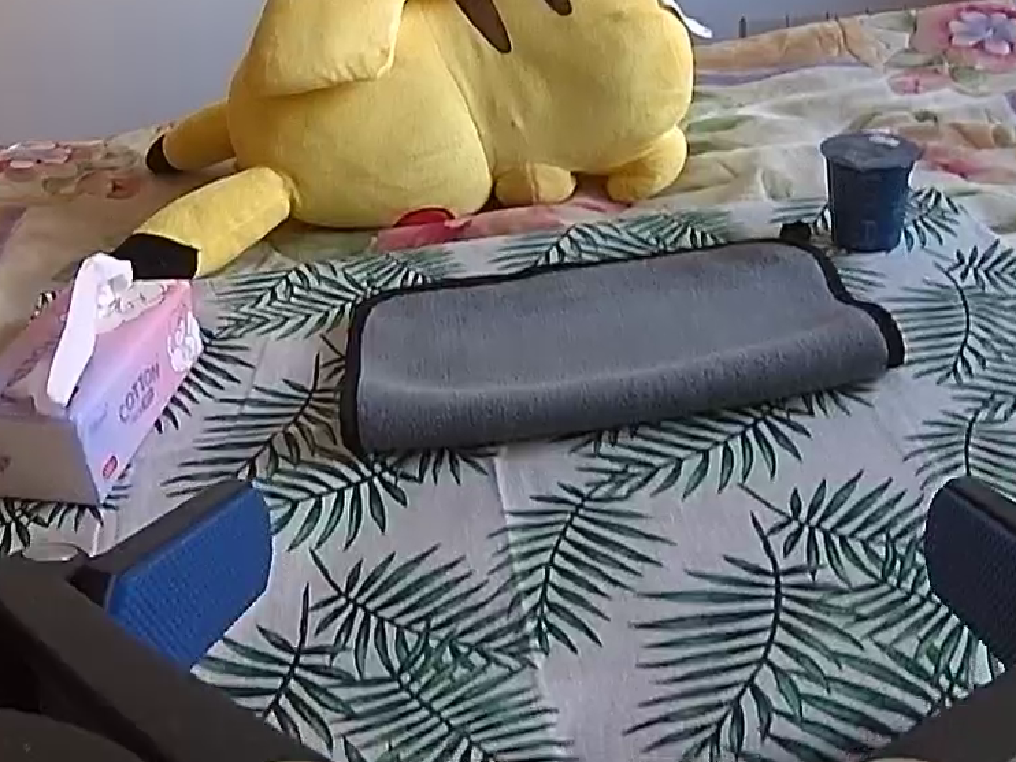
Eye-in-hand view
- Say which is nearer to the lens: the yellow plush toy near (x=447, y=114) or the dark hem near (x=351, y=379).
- the dark hem
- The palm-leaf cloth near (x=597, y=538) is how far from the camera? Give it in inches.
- 17.3 inches
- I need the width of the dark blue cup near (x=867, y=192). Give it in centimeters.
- 5.7 centimeters
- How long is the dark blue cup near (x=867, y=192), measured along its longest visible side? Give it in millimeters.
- 82 millimeters
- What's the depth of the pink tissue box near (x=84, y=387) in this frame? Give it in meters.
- 0.467 meters
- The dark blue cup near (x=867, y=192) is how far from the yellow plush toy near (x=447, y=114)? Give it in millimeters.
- 334 millimeters
